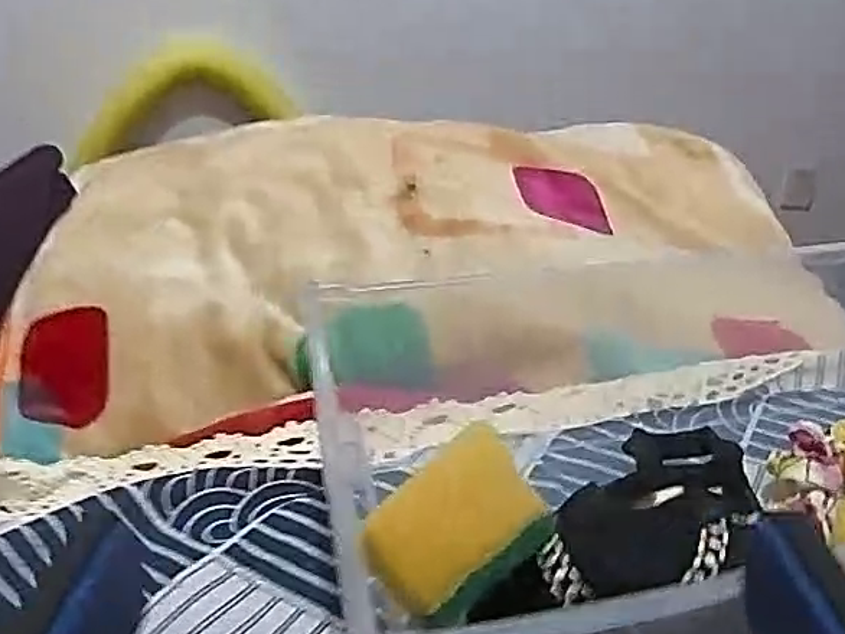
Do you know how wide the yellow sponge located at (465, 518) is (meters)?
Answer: approx. 0.040m
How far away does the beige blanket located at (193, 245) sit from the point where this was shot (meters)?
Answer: approx. 0.676m
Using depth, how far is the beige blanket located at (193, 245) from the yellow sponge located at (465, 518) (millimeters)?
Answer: approx. 532mm
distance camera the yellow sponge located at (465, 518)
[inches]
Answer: approx. 7.5in
